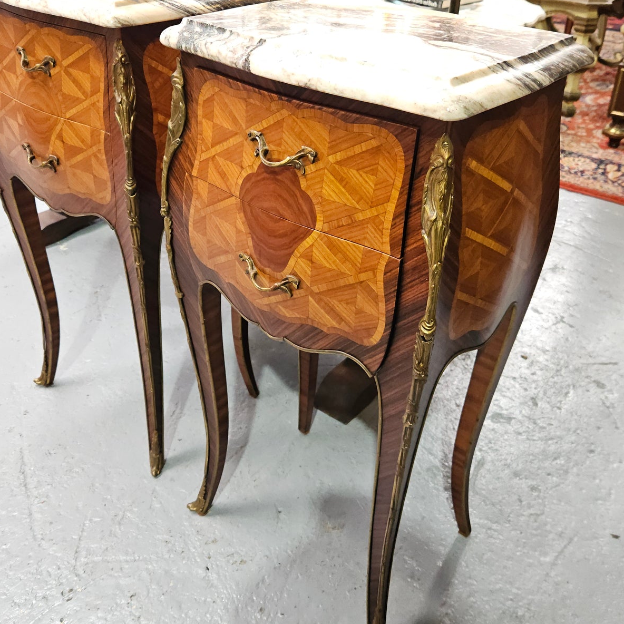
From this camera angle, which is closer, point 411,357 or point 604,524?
point 411,357

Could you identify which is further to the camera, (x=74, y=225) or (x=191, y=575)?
(x=74, y=225)

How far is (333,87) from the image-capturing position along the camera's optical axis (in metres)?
0.71

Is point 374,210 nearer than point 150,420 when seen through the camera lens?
Yes

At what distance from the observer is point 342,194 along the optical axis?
2.57 ft

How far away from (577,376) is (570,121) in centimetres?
207

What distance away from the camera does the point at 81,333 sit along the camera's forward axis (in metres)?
1.75

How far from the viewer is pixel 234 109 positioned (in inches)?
33.6

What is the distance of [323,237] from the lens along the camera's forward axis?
0.82 meters

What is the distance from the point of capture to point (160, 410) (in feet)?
4.33

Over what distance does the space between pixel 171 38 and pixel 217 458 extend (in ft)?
2.43

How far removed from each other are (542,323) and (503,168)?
3.77 ft

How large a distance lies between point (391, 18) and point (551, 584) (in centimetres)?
100

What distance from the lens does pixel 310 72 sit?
2.38 feet

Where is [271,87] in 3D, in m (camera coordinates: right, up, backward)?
(-0.05, 0.28, -0.79)

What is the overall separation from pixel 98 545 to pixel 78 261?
41.9 inches

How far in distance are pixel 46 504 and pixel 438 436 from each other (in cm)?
84

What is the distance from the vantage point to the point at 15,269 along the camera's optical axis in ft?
6.48

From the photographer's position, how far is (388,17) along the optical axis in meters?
0.94

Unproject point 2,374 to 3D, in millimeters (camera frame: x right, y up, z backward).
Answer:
(-755, -153, -1596)

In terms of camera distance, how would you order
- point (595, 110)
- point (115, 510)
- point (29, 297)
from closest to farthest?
point (115, 510)
point (29, 297)
point (595, 110)

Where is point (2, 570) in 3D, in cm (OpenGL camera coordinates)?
(-55, -46, -118)

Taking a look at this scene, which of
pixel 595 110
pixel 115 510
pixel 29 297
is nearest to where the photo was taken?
pixel 115 510
